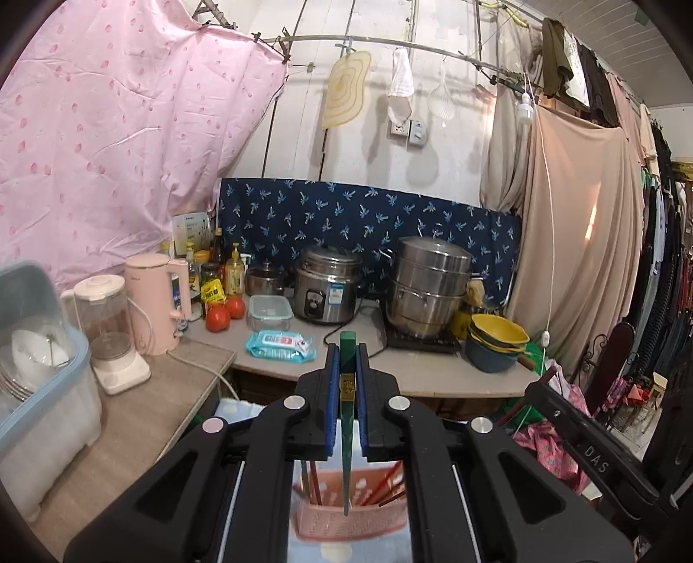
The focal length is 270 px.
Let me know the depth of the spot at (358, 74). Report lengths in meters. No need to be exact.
0.83 m

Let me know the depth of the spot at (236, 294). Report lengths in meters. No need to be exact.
1.03 m

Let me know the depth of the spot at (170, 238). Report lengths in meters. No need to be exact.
0.89 m

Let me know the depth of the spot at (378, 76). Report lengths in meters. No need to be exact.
1.04 m

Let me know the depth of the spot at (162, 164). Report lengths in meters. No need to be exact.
0.69 m

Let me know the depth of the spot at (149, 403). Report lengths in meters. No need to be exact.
0.40 m

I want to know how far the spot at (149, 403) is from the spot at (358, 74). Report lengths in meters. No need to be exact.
1.25 m

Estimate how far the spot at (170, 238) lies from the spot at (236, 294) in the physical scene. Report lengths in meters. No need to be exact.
0.37 m

